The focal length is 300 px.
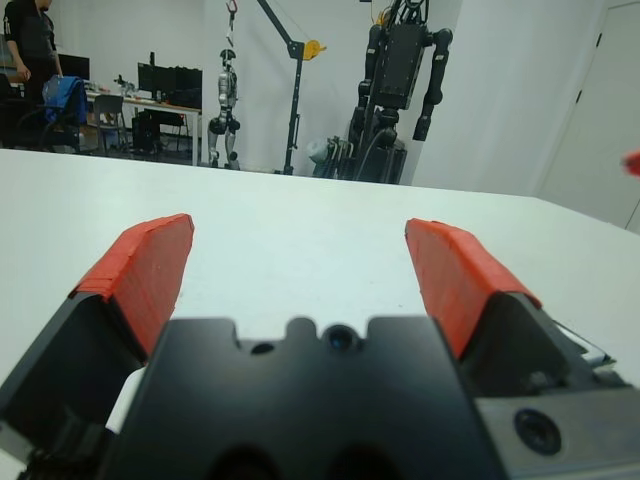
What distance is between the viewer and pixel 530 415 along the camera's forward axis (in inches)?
1.86

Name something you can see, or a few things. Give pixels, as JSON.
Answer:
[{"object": "person", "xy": [25, 41]}]
